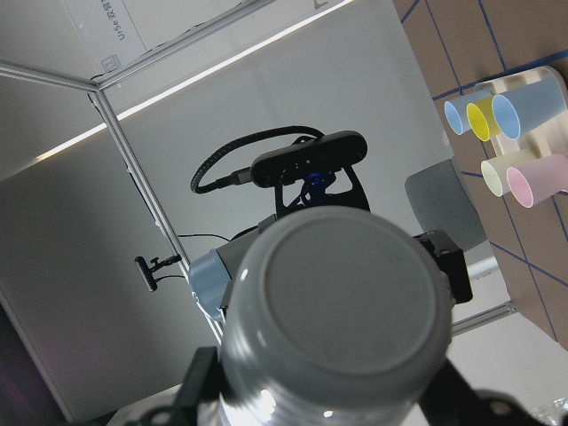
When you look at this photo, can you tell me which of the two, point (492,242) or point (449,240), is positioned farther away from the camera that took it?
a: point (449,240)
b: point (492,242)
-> b
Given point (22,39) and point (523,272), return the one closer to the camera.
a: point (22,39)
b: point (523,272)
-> b
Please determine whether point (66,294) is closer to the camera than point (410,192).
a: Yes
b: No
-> b
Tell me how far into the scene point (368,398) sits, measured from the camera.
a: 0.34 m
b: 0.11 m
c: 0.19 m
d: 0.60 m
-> b
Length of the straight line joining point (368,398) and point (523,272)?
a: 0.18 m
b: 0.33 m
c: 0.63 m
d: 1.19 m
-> d
